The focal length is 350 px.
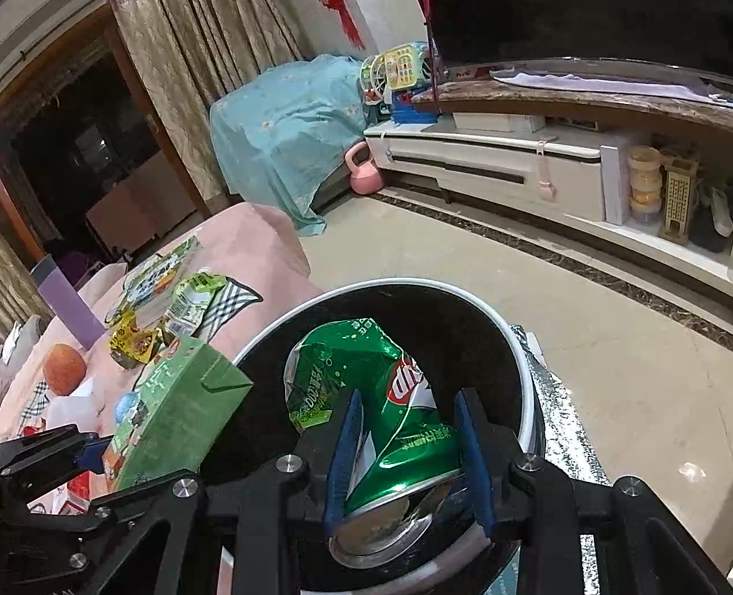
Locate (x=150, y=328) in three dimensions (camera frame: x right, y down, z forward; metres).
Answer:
(-0.279, 0.037, 0.394)

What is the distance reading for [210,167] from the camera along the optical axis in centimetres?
220.4

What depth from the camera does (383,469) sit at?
9.6 centimetres

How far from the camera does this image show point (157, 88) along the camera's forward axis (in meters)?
1.760

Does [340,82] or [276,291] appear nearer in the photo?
[276,291]

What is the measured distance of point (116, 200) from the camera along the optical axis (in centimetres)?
301.8

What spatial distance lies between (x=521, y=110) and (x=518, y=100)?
1.14 inches

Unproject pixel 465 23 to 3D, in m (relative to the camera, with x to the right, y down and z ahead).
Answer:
(0.294, -0.908, 0.875)

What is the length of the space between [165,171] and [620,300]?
3.985 m

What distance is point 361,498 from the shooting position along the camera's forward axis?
9.2 centimetres

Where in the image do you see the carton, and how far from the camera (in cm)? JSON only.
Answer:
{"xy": [173, 417], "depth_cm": 12.5}

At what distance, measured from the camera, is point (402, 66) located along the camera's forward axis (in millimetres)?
1221

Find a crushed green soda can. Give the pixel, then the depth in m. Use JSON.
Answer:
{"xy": [380, 410], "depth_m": 0.108}

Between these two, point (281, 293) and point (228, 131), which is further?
point (228, 131)

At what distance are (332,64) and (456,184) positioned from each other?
1.039 m

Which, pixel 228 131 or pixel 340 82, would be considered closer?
pixel 340 82

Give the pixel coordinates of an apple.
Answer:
(64, 367)

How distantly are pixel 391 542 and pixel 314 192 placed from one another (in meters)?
1.691

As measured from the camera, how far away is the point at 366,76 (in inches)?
55.74

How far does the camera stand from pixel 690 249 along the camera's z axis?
569 millimetres
